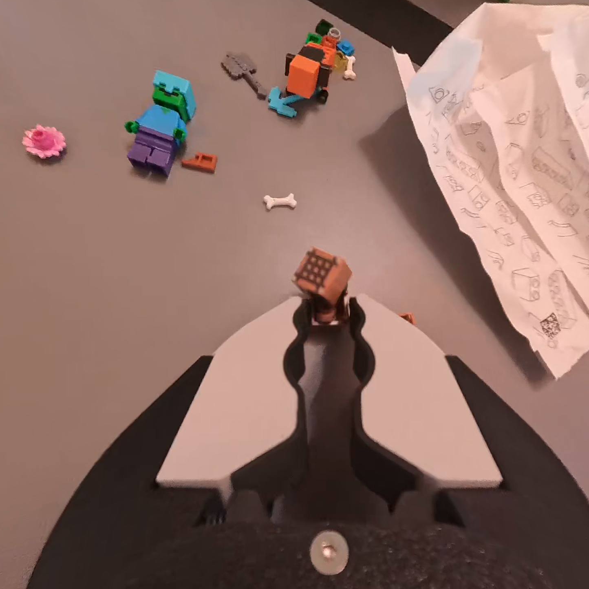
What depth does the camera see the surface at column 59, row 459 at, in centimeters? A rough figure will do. Approximately 12 centimeters.
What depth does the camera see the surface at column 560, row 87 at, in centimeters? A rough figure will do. Approximately 16 centimeters.
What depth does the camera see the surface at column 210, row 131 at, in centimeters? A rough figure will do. Approximately 18 centimeters.
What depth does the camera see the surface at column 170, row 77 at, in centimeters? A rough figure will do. Approximately 16 centimeters.
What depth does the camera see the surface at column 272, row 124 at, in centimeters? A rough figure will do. Approximately 18 centimeters.
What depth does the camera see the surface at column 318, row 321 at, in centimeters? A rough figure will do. Approximately 14 centimeters.
